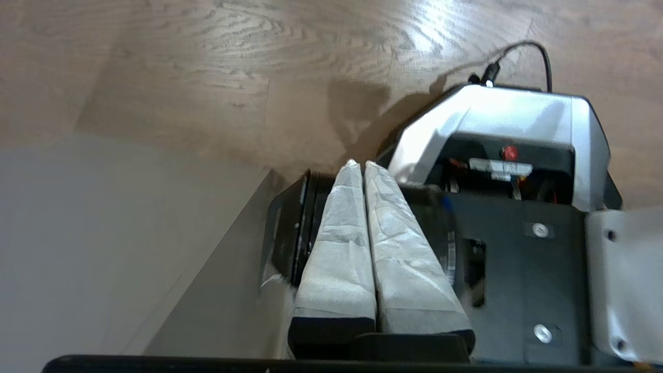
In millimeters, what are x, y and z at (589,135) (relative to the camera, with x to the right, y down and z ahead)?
(512, -111, 664)

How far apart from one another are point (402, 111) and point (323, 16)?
31.6 cm

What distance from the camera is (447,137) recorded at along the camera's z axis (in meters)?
0.69

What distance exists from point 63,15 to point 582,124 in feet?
4.13

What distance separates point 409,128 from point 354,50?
1.042 feet

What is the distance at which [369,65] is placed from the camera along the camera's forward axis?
2.891ft

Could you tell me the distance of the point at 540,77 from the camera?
0.86m

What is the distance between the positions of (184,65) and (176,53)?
0.111 ft

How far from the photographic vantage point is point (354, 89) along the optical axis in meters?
0.90

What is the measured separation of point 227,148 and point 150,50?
1.054 ft

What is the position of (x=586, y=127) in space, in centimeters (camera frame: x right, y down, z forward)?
(50.3, -12.6, 66.2)

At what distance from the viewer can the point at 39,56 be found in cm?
90.9

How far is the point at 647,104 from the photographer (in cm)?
86.9

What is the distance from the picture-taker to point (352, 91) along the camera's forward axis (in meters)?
0.91

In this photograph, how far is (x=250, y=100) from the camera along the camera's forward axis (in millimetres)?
925

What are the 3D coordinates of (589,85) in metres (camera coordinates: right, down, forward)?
(0.665, -0.273, 0.863)

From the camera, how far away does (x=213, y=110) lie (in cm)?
93.9

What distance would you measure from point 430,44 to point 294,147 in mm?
448
